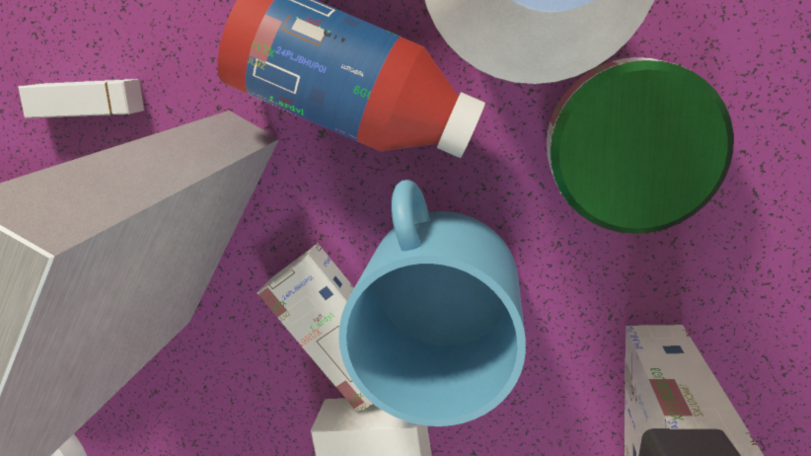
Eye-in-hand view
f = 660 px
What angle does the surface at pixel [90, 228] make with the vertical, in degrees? 0
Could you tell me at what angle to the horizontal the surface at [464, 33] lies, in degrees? 64
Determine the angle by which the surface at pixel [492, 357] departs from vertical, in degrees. 1
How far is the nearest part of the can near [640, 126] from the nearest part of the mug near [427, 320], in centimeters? 4.3
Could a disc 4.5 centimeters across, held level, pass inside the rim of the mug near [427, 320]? Yep
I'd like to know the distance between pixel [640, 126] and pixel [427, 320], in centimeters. 16.3
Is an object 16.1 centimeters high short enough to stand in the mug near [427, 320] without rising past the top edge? Nope
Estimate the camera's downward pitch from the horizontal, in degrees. 71
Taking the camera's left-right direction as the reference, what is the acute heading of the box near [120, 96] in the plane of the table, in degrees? 3
